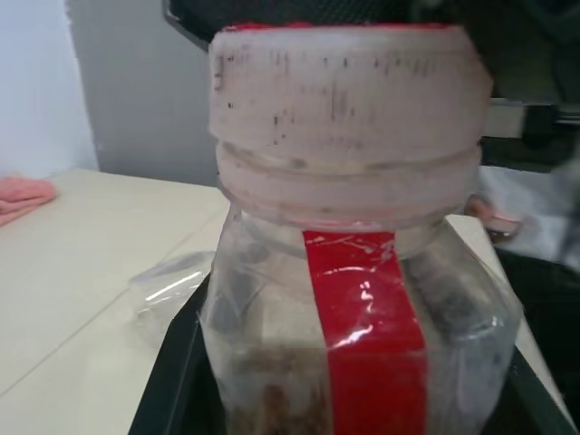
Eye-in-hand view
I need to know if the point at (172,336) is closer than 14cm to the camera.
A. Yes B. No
A
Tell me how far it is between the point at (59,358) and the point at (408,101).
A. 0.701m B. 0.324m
B
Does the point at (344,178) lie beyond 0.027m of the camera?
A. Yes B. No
A
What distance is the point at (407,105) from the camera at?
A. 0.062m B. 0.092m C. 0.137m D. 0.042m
A
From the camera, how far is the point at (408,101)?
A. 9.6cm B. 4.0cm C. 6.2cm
C
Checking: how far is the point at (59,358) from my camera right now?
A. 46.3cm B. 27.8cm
B
